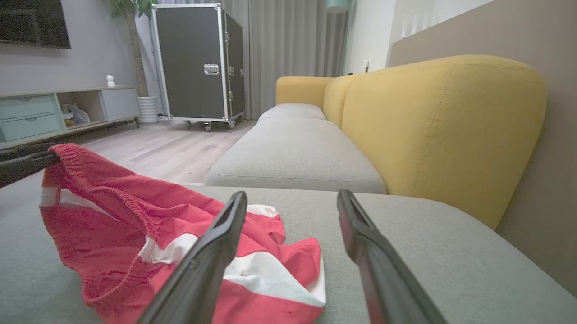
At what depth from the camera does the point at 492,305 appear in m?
0.235

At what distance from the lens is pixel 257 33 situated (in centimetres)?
326.9

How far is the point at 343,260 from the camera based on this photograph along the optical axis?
287 millimetres

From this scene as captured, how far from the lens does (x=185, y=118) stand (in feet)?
8.720

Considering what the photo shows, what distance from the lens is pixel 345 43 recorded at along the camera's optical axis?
129.45 inches

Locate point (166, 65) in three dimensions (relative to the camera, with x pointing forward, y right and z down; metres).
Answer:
(2.433, -1.361, -1.274)

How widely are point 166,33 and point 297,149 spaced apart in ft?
8.126

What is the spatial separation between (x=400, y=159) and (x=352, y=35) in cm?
289.5

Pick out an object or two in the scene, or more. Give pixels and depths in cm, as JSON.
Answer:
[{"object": "black wheeled case", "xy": [198, 63], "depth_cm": 242.2}, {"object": "garment", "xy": [112, 216], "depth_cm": 25.4}]

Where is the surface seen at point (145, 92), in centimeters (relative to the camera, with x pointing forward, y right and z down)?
(306.3, -199.8, -123.2)

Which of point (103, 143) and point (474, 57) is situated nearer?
point (474, 57)

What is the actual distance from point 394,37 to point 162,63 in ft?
7.660

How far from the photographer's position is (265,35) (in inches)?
128.98

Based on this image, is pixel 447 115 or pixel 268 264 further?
pixel 447 115

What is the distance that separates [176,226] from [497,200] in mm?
785

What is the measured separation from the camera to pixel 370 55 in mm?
2071

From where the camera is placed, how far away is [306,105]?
98.29 inches

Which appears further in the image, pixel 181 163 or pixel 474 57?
pixel 181 163
